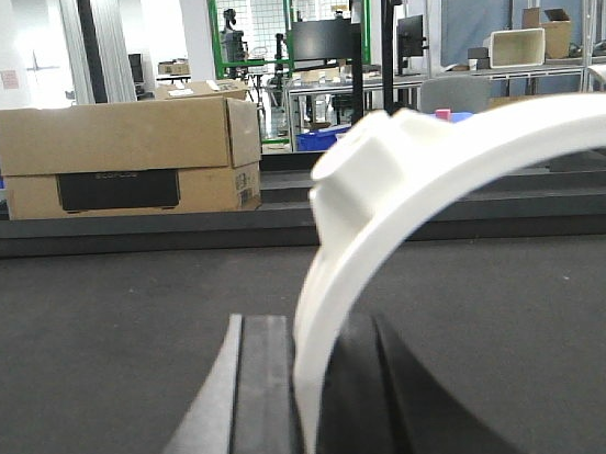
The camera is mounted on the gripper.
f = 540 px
lens-to-point at (307, 256) distance: 98.2cm
lens-to-point at (1, 126) distance: 103.9cm
lens-to-point at (424, 200) distance: 7.9cm
lens-to-point at (551, 207) distance: 94.8cm
lens-to-point at (189, 179) distance: 103.2cm
